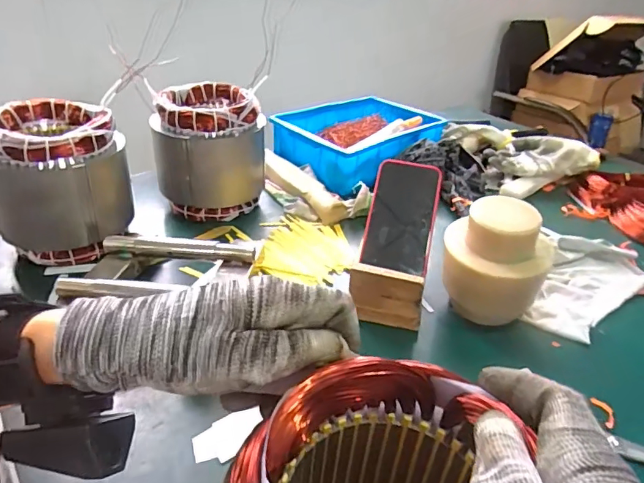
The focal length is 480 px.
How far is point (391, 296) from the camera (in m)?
0.51
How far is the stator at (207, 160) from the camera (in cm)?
70.7
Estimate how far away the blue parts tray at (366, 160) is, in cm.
89.3
